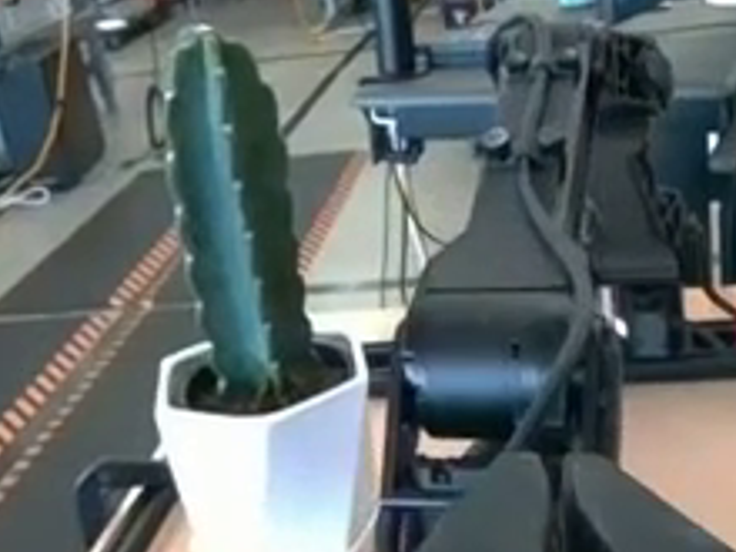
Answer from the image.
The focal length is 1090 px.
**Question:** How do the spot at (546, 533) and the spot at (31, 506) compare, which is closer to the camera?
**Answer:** spot at (546, 533)

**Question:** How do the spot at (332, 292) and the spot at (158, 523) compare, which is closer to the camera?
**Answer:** spot at (158, 523)

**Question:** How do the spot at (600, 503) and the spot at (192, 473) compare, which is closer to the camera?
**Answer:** spot at (600, 503)

